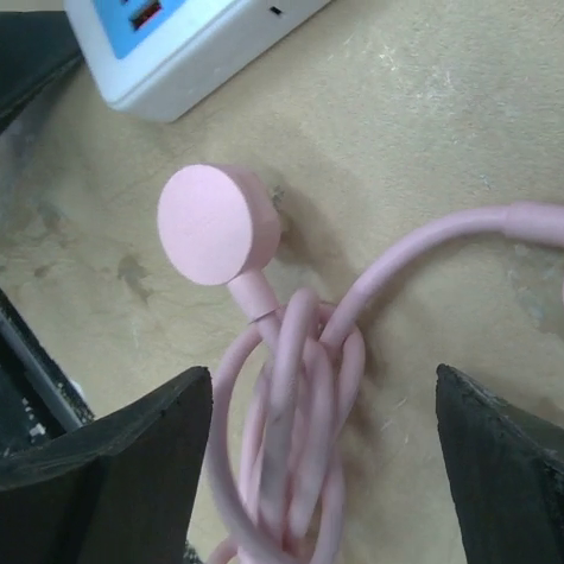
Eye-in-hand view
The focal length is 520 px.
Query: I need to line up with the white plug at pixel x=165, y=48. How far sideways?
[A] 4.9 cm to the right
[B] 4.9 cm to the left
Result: B
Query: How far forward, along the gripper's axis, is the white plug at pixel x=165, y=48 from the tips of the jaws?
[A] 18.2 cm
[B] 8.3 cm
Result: B
